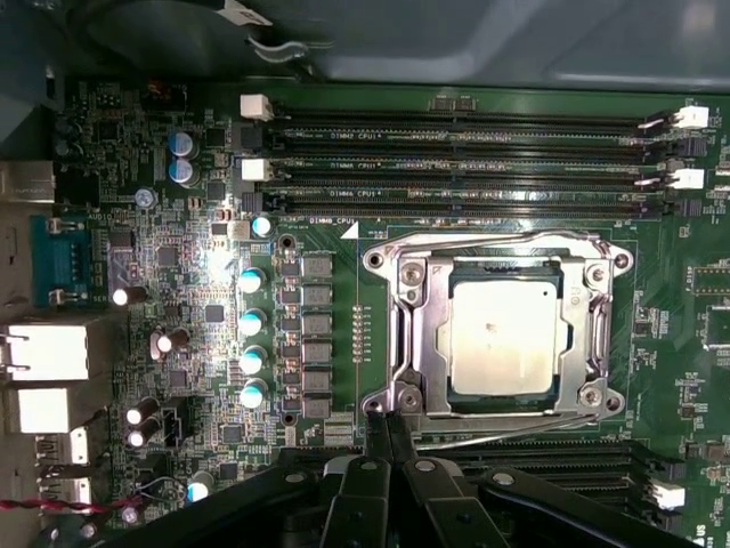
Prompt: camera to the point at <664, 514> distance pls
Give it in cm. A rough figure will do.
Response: Roughly 17cm

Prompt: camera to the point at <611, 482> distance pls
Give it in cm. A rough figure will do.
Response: Roughly 18cm

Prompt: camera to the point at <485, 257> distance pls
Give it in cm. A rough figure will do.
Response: Roughly 17cm

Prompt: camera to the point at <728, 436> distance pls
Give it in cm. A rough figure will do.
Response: Roughly 18cm

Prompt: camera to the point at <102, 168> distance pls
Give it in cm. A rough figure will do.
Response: Roughly 16cm

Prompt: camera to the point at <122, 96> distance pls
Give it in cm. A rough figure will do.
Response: Roughly 16cm

